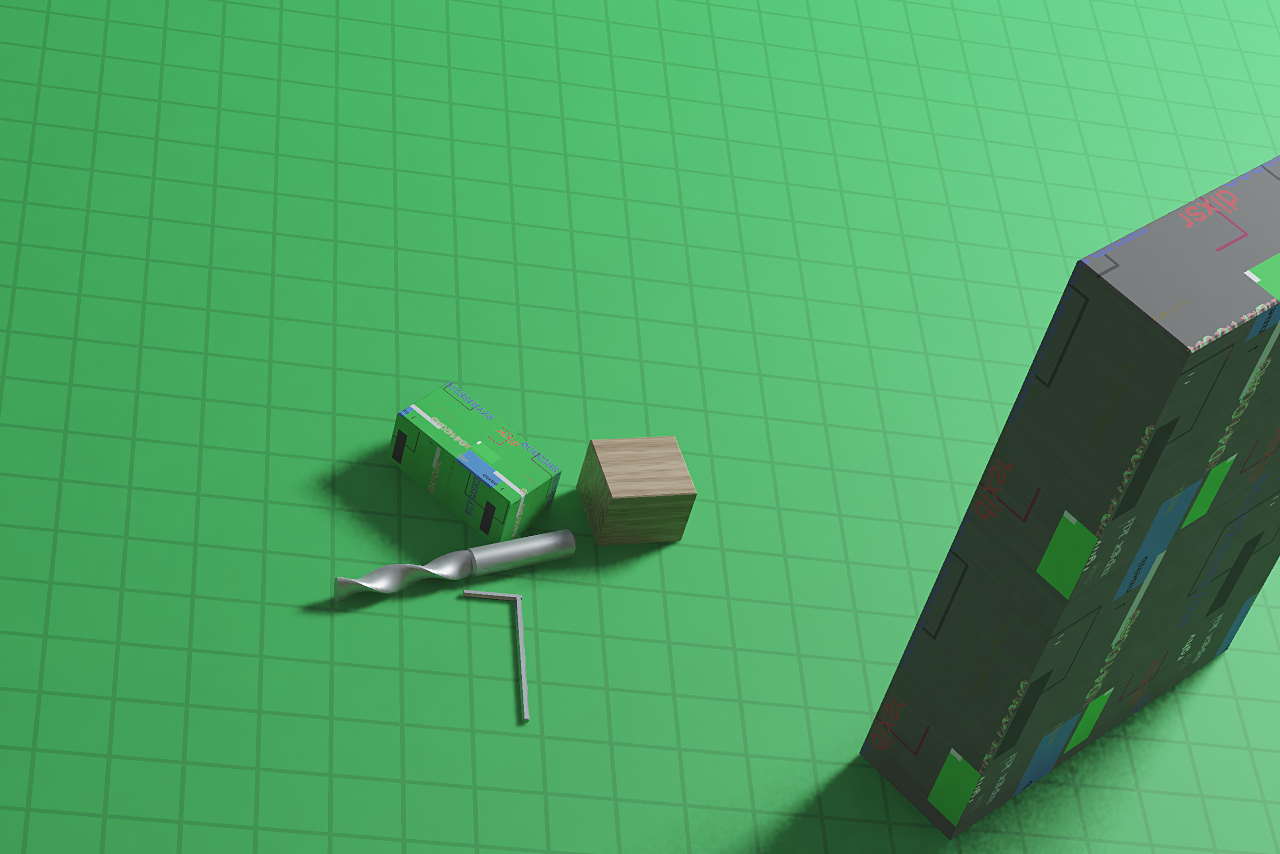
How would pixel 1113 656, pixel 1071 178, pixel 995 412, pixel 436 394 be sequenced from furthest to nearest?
pixel 1071 178 → pixel 995 412 → pixel 436 394 → pixel 1113 656

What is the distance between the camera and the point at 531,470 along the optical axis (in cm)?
124.4

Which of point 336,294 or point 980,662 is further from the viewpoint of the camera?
point 336,294

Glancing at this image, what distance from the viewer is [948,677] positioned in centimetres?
115.2

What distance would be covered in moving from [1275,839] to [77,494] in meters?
0.528

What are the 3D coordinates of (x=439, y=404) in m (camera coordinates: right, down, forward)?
(-0.087, -0.010, 1.260)

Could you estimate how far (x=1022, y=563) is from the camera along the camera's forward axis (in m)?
1.097

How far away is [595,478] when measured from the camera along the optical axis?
1259mm

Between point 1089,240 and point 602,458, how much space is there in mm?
363

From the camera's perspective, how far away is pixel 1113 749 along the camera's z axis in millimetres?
1246

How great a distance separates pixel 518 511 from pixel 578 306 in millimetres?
162

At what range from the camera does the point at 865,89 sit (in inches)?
60.83

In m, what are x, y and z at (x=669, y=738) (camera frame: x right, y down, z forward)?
(0.012, 0.129, 1.194)

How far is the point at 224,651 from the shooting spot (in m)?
1.174

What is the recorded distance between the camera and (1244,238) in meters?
1.050

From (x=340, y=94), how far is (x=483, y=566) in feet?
1.058

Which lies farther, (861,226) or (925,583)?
(861,226)
